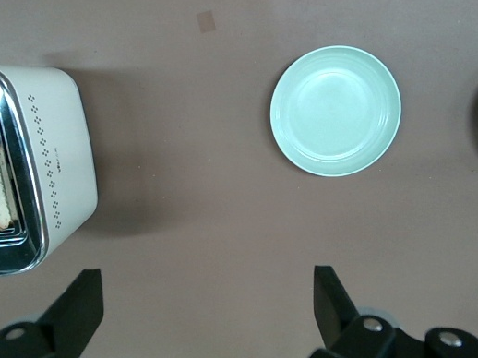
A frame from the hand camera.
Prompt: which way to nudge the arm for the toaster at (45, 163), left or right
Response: Left.

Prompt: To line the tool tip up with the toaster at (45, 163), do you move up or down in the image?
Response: Up.

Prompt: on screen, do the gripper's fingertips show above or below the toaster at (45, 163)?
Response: Below.

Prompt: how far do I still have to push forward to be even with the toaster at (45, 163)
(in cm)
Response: 26.5 cm.

